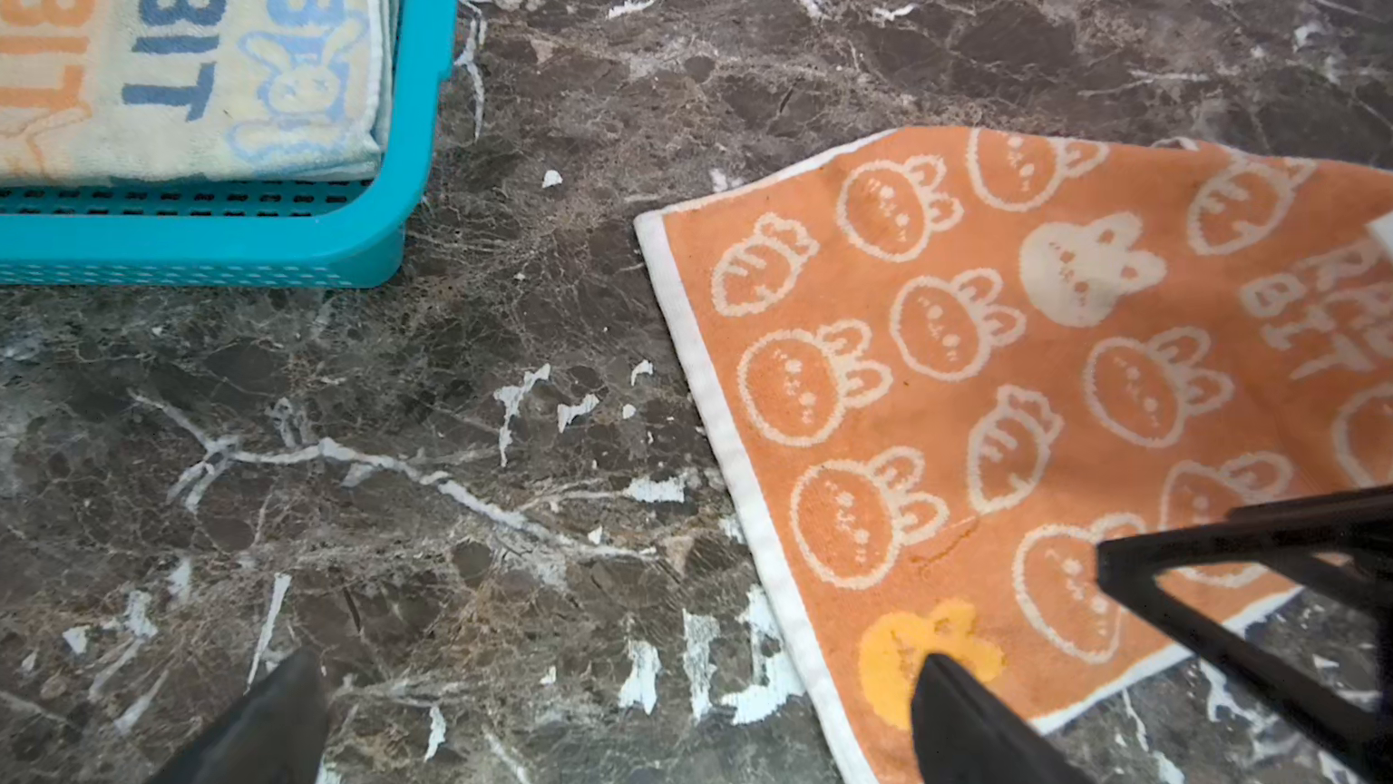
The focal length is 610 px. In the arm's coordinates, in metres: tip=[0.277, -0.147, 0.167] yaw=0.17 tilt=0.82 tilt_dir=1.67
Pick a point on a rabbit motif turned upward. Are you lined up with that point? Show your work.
Rabbit motif turned upward: at (305, 89)
Going straight down, the gripper lands at: (575, 625)
Offset right in the picture ≈ -0.130 m
Offset up in the picture ≈ 0.214 m
Picture right, in the arm's axes = (cos(yaw), sin(yaw)) = (cos(0.17), sin(0.17)) = (0.986, 0.169)
Picture up, in the arm's axes = (-sin(yaw), cos(yaw)) = (-0.169, 0.986)
Move = offset right · picture right + offset up · picture up = -0.130 · (0.986, 0.169) + 0.214 · (-0.169, 0.986) = (-0.164, 0.189) m
New position = tip + move = (0.277, -0.147) + (-0.164, 0.189) = (0.113, 0.042) m
Length of the move = √((-0.164)² + 0.189²) = 0.250 m
Lined up (within 0.02 m)? 0.250 ≥ 0.02, so no
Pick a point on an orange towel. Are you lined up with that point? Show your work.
Orange towel: at (1018, 350)
Going straight down, the gripper lands at: (575, 625)
Offset right in the picture ≈ 0.209 m
Offset up in the picture ≈ 0.111 m
Picture right, in the arm's axes = (cos(yaw), sin(yaw)) = (cos(0.17), sin(0.17)) = (0.986, 0.169)
Picture up, in the arm's axes = (-sin(yaw), cos(yaw)) = (-0.169, 0.986)
Move = offset right · picture right + offset up · picture up = 0.209 · (0.986, 0.169) + 0.111 · (-0.169, 0.986) = (0.187, 0.145) m
New position = tip + move = (0.277, -0.147) + (0.187, 0.145) = (0.464, -0.002) m
Length of the move = √(0.187² + 0.145²) = 0.237 m
Lined up (within 0.02 m)? 0.237 ≥ 0.02, so no
